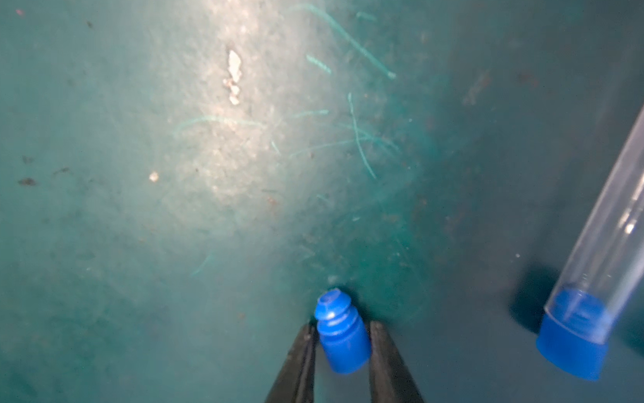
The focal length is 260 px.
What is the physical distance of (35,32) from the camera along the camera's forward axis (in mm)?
83

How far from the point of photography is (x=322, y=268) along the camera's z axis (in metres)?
0.092

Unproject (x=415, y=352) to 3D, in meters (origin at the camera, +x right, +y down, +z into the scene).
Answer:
(0.035, 0.052, 0.096)

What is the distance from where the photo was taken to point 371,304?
93 mm

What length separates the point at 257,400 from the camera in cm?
10.9

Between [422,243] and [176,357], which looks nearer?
[422,243]

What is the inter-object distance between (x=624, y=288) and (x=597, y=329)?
0.019 m

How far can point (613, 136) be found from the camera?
0.236 feet

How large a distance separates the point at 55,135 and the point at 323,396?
128mm

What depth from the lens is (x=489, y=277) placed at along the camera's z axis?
0.086 metres

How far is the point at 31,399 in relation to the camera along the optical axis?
0.395 feet

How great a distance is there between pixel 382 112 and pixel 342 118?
0.48 inches

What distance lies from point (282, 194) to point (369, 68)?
0.148 ft

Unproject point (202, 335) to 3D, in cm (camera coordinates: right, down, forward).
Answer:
(-4.5, 4.7, 10.4)

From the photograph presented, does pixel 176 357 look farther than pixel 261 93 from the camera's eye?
Yes

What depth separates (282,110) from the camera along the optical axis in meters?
0.080

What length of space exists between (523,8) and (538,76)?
0.018 m

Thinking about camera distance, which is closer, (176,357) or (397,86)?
(397,86)

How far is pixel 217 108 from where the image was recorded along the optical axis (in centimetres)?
8.2

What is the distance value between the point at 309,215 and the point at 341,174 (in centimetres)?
1.7

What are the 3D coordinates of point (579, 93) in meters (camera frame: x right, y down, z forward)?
(0.075, -0.029, 0.070)
